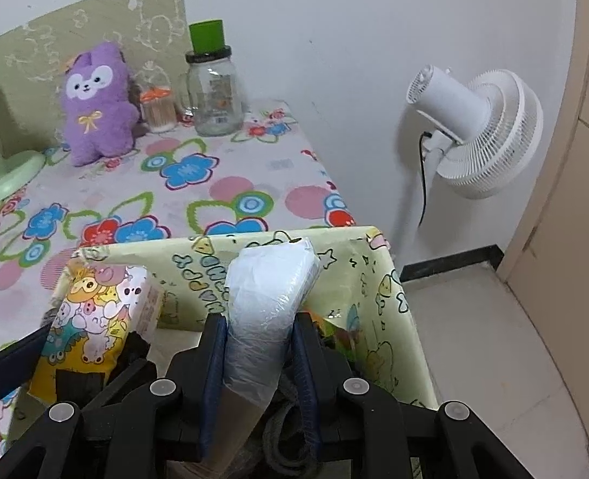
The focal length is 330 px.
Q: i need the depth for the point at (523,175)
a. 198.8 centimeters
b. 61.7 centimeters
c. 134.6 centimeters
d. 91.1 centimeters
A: d
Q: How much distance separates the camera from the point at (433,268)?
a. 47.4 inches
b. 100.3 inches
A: a
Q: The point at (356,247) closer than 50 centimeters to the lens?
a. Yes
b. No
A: a
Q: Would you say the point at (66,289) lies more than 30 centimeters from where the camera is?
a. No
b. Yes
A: a
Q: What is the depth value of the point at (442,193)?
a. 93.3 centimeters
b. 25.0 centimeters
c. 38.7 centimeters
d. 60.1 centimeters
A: a
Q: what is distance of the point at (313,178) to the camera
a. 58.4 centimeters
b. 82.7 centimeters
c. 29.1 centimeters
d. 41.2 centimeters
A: d
